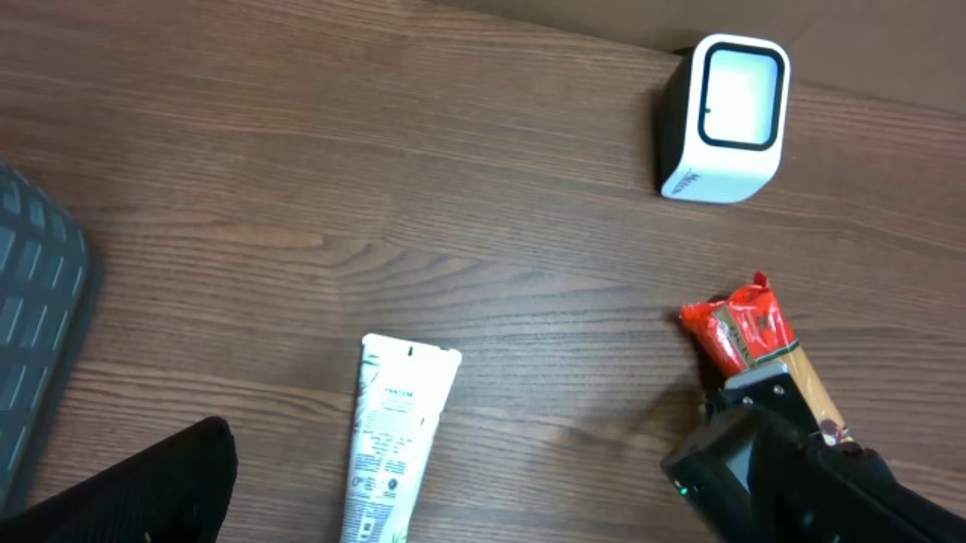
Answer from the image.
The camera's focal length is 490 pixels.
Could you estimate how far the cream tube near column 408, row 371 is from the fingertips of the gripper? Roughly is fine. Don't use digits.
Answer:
Eleven inches
